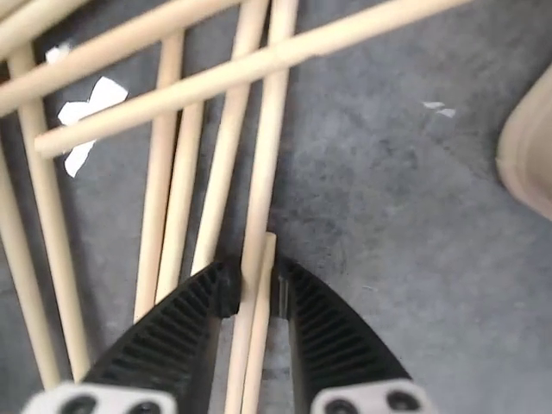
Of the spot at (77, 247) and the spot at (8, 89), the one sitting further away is the spot at (77, 247).
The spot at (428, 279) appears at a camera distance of 12 centimeters.
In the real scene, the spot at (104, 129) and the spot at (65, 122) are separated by 1 centimeter, point to point.
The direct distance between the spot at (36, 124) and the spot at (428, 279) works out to 12 centimeters.
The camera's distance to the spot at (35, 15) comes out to 8 centimeters.
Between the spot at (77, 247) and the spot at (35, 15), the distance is 6 centimeters.
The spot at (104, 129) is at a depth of 10 centimeters.
